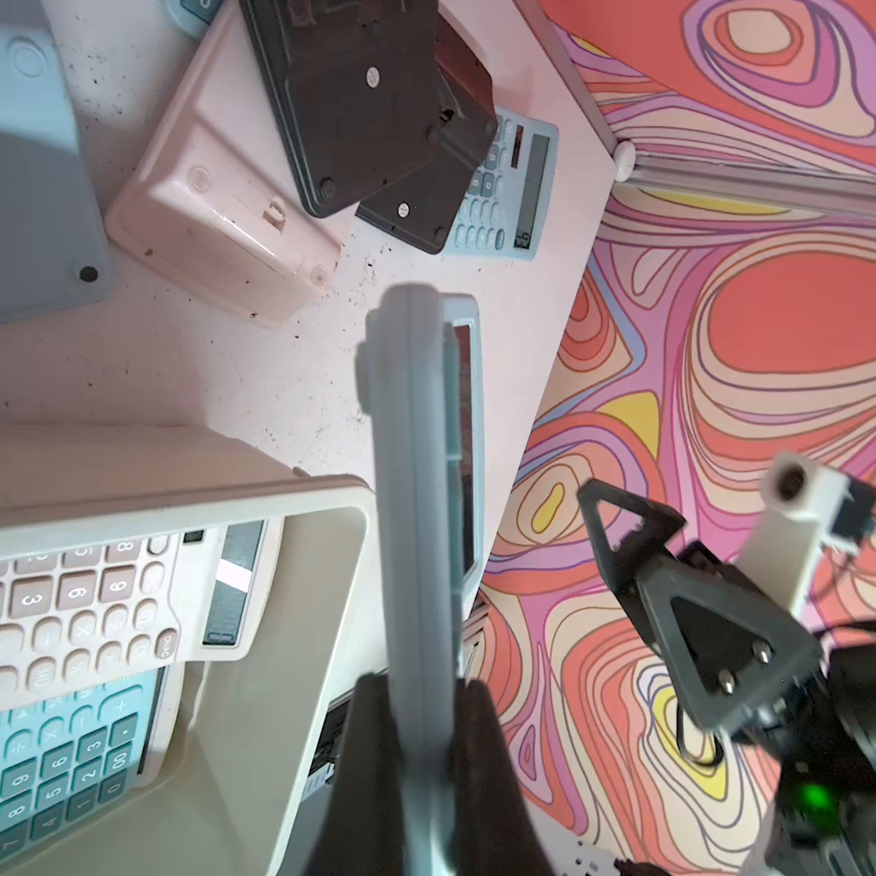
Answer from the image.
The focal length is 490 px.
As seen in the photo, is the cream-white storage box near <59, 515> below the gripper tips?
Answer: No.
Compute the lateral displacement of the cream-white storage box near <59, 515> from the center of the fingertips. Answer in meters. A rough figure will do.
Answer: Approximately 0.13 m left.
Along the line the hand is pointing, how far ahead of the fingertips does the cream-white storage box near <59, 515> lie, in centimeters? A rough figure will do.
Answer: 6 cm in the pointing direction.
